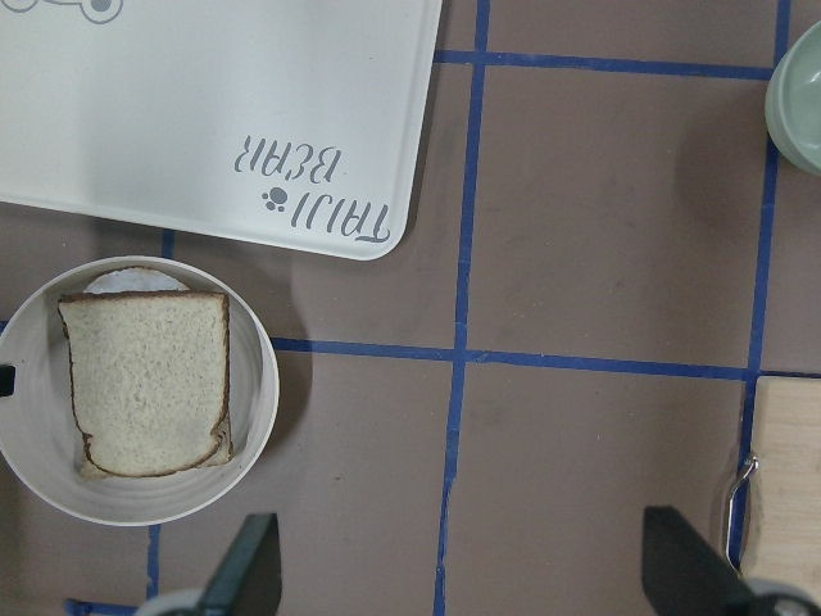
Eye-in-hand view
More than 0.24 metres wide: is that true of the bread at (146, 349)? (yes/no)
no
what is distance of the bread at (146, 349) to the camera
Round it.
44 centimetres.
